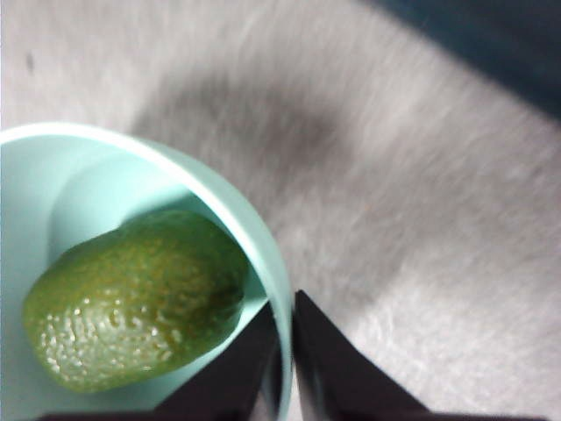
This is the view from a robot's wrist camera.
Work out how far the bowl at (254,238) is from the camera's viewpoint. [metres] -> Approximately 0.099 meters.
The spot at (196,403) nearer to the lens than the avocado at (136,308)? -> Yes.
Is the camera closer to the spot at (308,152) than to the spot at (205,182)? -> No.
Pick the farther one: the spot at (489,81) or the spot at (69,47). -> It's the spot at (69,47).
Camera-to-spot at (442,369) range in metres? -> Roughly 0.155 meters.
